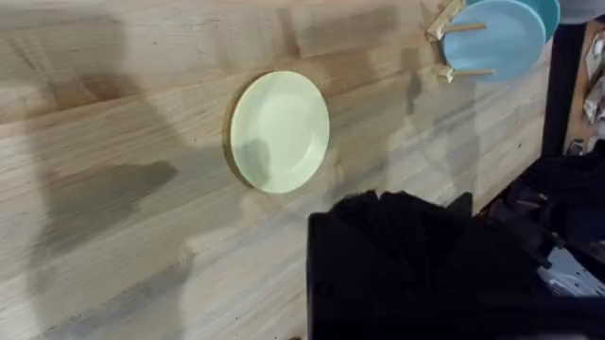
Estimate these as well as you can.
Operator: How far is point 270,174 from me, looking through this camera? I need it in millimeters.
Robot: 332 mm.
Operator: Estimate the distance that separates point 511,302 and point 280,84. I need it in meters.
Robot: 0.254 m.
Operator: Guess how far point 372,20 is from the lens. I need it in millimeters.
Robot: 387 mm.
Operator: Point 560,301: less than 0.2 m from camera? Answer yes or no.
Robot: Yes.
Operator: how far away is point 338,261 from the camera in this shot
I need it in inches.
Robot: 5.5 in.
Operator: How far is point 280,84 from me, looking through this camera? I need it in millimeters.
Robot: 314 mm.
